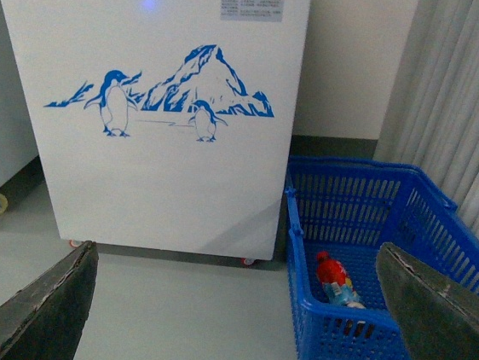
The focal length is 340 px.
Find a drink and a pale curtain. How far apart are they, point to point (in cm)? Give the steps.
Drink: at (332, 278), depth: about 75.0 cm
Pale curtain: at (444, 97), depth: about 76.8 cm
Difference in the image plane: about 48.5 cm
Depth difference = 76.8 - 75.0 = 1.8 cm
Total distance = sqrt(difference in the image plane^2 + depth difference^2) = sqrt(48.5^2 + 1.8^2) = 48.5 cm
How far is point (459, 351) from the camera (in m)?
0.072
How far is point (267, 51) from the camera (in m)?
0.554
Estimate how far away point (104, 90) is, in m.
0.619
